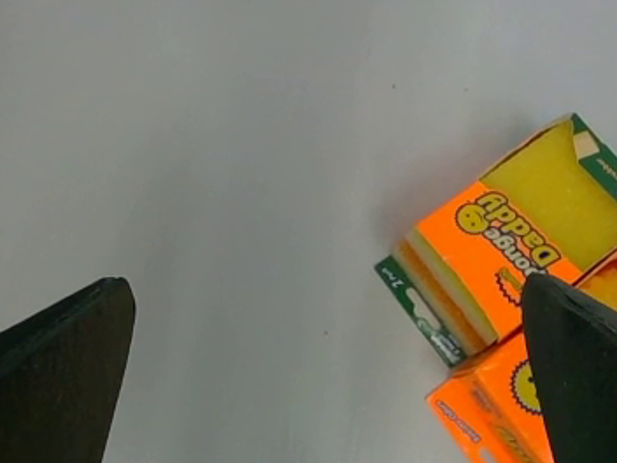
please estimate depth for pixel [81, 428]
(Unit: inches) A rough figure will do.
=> The depth is 5 in.
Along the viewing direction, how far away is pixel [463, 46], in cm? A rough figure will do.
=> I'd estimate 42 cm.
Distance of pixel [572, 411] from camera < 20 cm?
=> yes
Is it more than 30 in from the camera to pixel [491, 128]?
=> no
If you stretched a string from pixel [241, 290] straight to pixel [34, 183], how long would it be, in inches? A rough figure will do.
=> Close to 5 in.
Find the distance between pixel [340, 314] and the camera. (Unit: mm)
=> About 372 mm from the camera.
